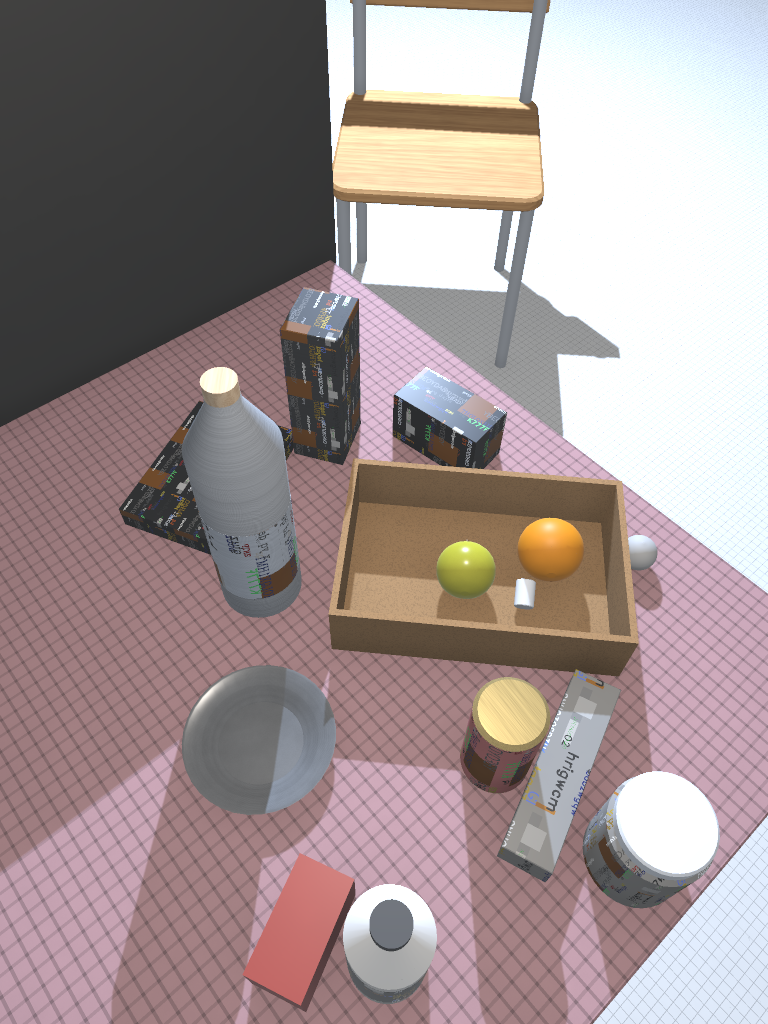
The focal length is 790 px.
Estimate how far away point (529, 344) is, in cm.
200.6
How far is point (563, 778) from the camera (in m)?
0.72
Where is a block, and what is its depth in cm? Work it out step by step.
Pixel: (301, 932)
Opposite edges: (270, 917), (333, 946)
Apparent size = √((333 - 270)² + (946 - 917)²) = 69 px
Real size ≈ 5.5 cm
Depth = focal length · real size / apparent size = 790 · 5.5 / 69 = 63.0 cm
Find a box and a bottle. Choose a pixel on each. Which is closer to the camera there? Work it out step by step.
Box: at (559, 777), depth ≈ 72.1 cm
Bottle: at (389, 943), depth ≈ 52.7 cm
Depths: 52.7 < 72.1
Answer: bottle
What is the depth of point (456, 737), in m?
0.78
